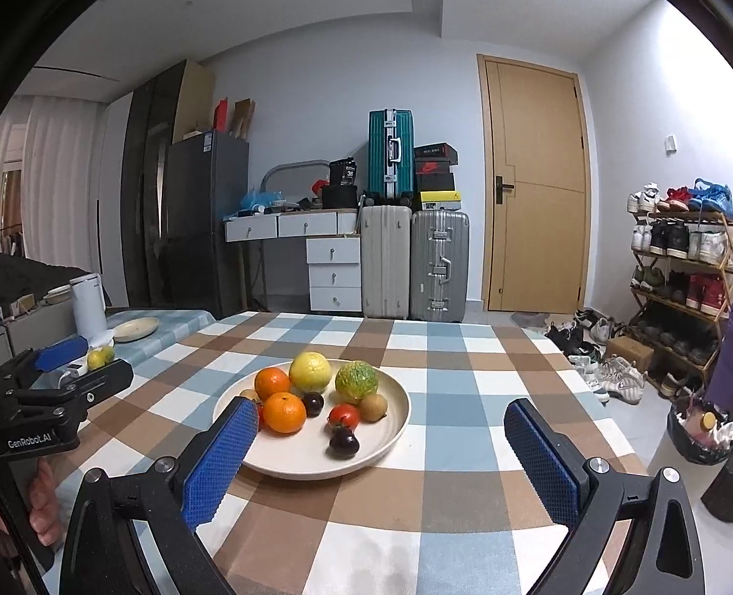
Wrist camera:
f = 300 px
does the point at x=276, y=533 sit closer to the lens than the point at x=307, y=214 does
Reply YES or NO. YES
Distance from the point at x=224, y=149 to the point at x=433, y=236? Looks like 1.72 m.
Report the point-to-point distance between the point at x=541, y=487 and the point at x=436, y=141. Best guess: 2.48 m.
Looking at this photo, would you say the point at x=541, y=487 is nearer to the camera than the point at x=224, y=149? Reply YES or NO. YES
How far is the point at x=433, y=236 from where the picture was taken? 1.75 m, roughly.
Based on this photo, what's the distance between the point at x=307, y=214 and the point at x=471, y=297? I'd say 1.45 m.
